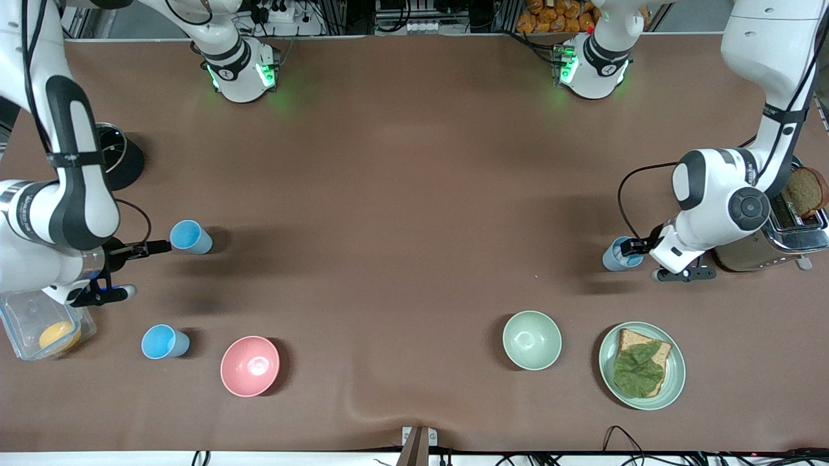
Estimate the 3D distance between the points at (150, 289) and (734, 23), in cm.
131.8
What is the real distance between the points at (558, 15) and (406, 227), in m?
1.64
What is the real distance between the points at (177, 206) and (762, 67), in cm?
129.1
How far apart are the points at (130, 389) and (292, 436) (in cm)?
40.5
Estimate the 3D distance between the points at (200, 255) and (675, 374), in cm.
119.9
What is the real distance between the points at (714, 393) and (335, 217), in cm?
100.3
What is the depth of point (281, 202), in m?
1.16
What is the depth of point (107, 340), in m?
1.04
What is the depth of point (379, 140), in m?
1.23
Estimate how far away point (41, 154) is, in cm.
122.9
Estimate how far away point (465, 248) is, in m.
1.11
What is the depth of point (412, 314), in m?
1.05
